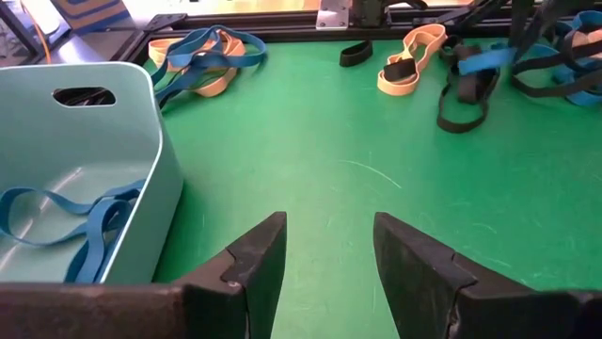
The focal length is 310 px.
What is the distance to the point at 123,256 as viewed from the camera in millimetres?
201

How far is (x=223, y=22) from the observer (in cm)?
52.5

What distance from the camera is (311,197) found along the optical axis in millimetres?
297

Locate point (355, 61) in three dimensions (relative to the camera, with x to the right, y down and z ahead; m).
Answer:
(0.072, -0.155, 0.427)

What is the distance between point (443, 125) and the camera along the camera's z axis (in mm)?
338

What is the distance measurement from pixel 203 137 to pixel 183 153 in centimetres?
3.1

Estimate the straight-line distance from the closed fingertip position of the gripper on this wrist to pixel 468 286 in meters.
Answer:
0.057

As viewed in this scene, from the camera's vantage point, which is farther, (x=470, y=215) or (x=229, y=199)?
(x=229, y=199)

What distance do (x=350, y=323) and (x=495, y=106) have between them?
0.300 meters

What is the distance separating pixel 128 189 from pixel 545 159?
1.343ft

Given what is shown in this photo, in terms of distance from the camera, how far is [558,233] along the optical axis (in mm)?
254

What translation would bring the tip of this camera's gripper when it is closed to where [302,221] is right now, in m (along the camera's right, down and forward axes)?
(-0.011, 0.026, 0.171)

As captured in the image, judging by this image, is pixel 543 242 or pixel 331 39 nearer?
pixel 543 242

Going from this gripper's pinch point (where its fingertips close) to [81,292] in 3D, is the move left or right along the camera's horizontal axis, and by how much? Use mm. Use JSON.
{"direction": "left", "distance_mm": 35}

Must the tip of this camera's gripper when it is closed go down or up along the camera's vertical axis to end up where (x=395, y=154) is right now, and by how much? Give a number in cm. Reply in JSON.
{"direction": "up", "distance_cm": 3.7}

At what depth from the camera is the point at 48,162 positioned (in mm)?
313

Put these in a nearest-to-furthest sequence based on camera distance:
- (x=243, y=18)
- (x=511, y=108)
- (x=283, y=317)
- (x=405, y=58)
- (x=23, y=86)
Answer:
1. (x=283, y=317)
2. (x=23, y=86)
3. (x=511, y=108)
4. (x=405, y=58)
5. (x=243, y=18)

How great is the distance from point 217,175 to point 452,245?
23.4 centimetres

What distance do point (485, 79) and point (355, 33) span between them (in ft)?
0.663

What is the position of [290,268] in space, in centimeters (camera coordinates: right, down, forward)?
(-1.1, 8.0, 25.4)

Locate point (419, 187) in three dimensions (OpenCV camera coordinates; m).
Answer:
(0.112, 0.015, 0.294)

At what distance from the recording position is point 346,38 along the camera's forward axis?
0.470 metres

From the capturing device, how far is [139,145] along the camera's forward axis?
314 millimetres

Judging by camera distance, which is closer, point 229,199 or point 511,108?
point 229,199

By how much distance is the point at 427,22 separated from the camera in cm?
45.3

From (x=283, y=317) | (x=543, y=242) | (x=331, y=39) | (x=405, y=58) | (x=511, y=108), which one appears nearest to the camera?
(x=283, y=317)

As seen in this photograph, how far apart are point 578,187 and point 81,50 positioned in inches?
27.84
